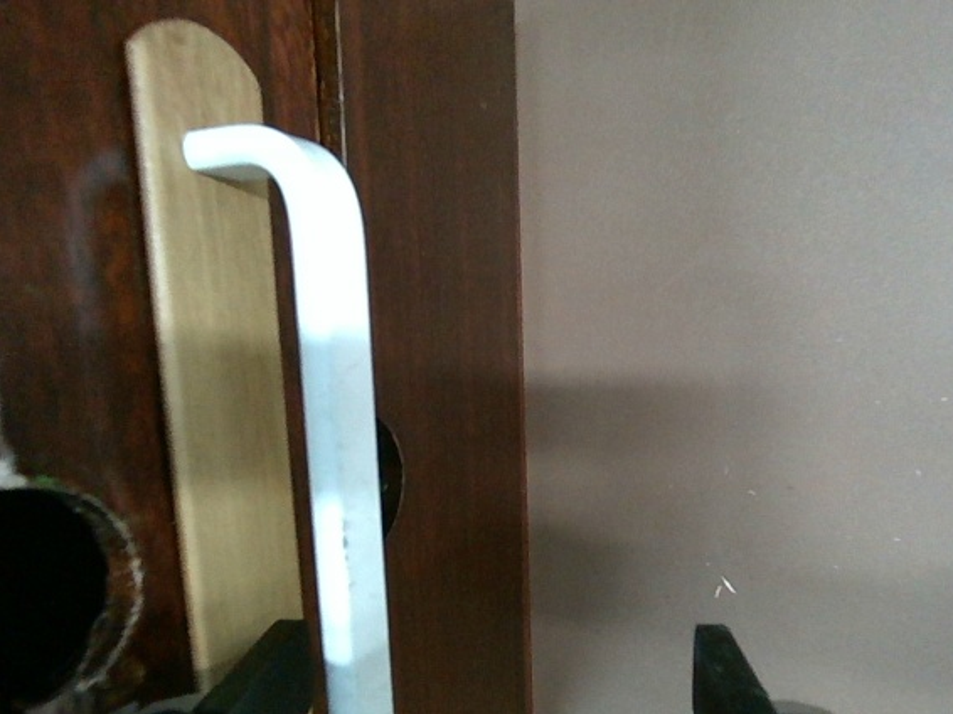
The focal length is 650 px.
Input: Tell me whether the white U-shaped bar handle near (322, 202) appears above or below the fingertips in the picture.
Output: above
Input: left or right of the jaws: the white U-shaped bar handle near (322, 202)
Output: left
